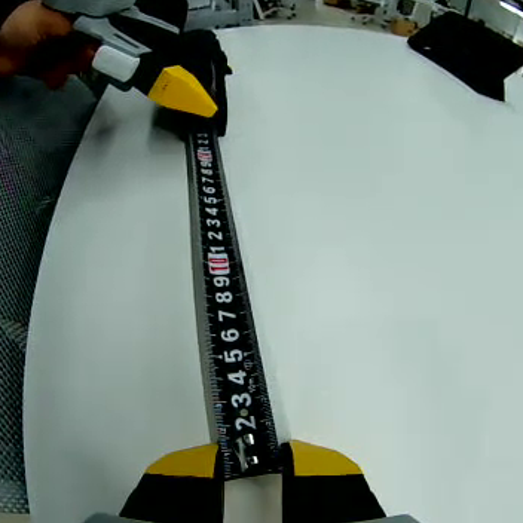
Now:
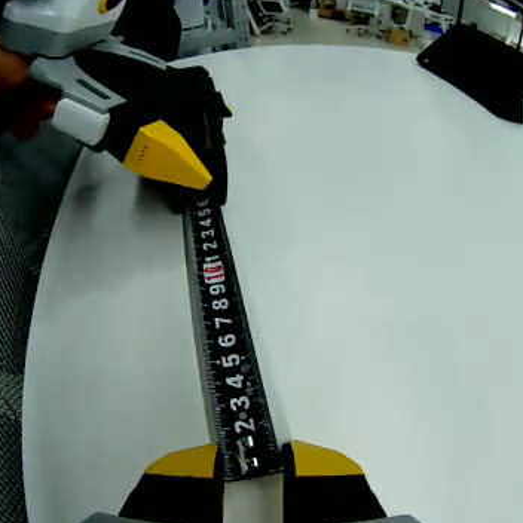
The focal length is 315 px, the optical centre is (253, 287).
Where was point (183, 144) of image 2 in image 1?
[196, 83]
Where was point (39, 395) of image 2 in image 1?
[53, 280]
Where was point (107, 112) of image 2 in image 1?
[138, 56]
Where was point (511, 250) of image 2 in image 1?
[474, 185]
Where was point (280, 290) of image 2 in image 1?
[268, 192]
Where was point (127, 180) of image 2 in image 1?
[140, 122]
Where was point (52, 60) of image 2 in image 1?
[92, 18]
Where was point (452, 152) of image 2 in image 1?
[427, 112]
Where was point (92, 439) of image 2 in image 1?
[99, 307]
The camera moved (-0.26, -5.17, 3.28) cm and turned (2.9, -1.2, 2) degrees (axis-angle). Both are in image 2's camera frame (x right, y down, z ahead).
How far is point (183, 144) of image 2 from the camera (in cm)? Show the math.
Same point in image 1: (196, 83)
Lens distortion: too large to triangulate
Depth ≈ 16.7 cm
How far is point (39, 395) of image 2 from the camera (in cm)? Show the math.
Same point in image 1: (53, 280)
Lens distortion: too large to triangulate
Depth ≈ 13.8 cm
